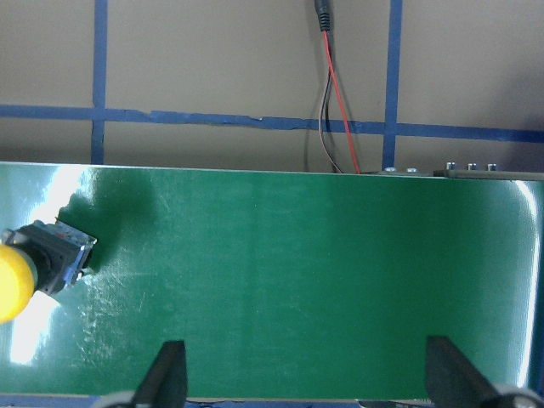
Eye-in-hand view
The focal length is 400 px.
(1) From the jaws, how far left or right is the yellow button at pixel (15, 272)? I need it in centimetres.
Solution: left: 13.9 cm
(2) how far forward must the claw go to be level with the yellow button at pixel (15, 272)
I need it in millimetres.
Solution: 36 mm
